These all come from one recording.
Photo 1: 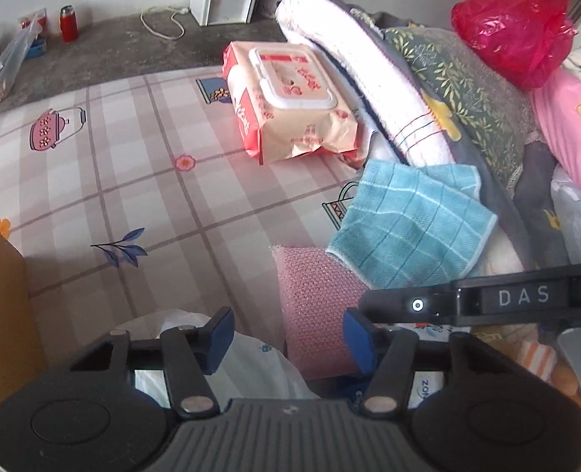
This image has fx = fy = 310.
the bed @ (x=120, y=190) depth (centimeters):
26.1
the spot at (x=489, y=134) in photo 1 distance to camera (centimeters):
33.9
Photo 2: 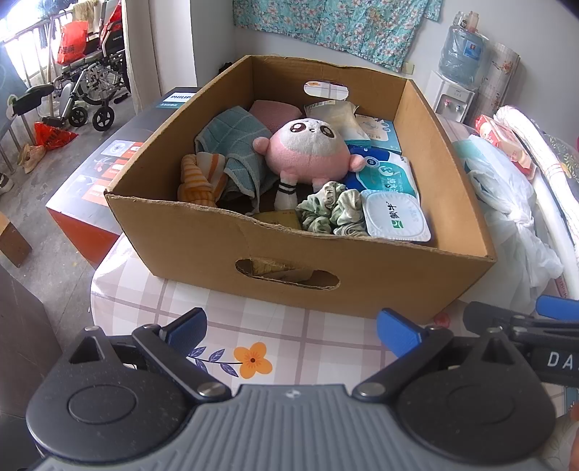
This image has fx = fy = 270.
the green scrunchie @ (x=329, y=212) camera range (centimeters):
25.7
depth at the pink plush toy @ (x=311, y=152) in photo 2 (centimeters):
27.6
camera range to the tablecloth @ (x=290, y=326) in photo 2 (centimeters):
23.9
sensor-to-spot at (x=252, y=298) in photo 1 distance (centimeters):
25.4
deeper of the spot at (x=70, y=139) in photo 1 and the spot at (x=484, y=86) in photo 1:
spot at (x=484, y=86) in photo 1
